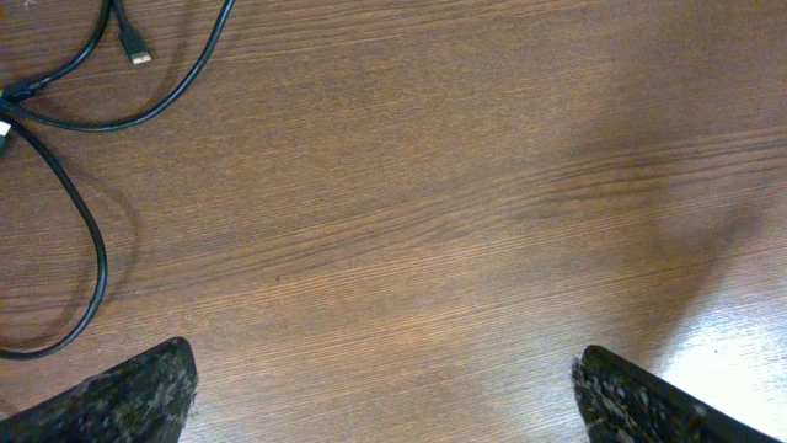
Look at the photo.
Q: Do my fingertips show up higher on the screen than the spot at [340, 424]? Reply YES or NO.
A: YES.
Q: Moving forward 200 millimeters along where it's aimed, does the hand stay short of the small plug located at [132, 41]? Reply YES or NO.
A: YES.
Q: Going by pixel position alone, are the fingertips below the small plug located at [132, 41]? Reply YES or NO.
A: YES.
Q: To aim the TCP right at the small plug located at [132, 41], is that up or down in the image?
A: Up, toward the small plug located at [132, 41].
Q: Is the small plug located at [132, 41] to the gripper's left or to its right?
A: I'd say left.
